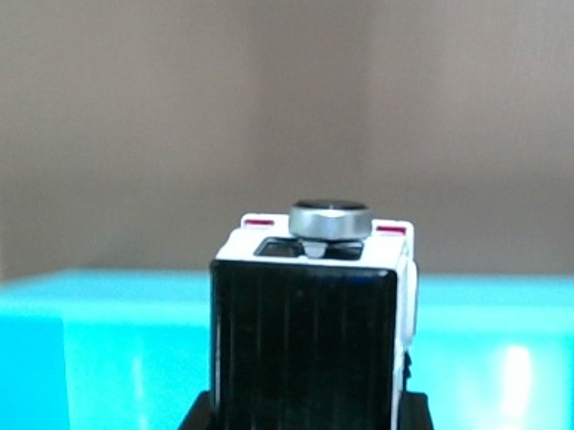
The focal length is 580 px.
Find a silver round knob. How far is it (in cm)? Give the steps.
Location: (335, 220)
Opposite edges: (289, 220), (372, 220)
Size in pixels = 372 - 289 = 83 px
Actual size ≈ 2.1 cm
Depth = focal length · actual size / size in pixels = 580 · 2.1 / 83 = 14.7 cm
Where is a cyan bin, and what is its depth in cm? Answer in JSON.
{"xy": [60, 372], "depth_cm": 32.7}
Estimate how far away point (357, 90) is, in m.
0.299
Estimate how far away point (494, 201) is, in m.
0.297
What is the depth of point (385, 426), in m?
0.133
